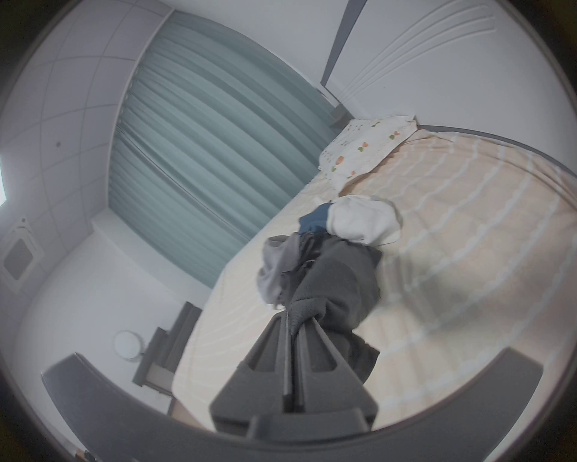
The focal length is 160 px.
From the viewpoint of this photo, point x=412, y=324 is 173 millimetres away.
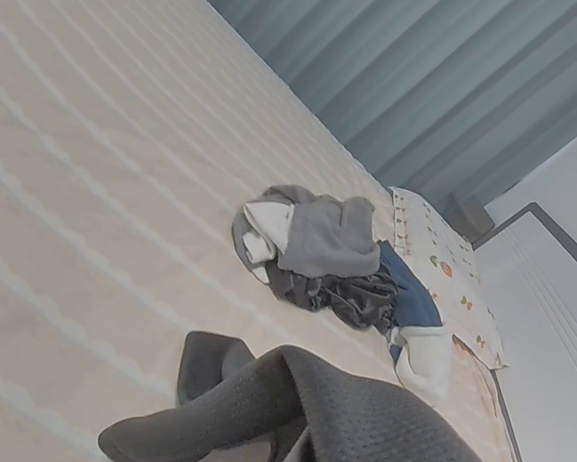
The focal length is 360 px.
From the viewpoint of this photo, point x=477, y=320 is 887 millimetres away.
